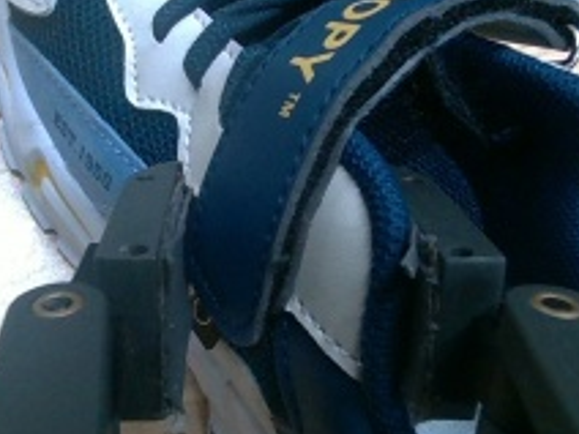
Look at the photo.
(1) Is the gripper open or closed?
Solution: Open, around part of the shoe
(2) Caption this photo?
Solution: A close-up of a navy and white shoe with a strap between dark gripper fingers.
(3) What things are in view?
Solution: A shoe and two gripper fingers
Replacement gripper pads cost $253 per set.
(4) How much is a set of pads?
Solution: $253
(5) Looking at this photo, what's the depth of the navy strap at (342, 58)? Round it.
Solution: ~9 cm.
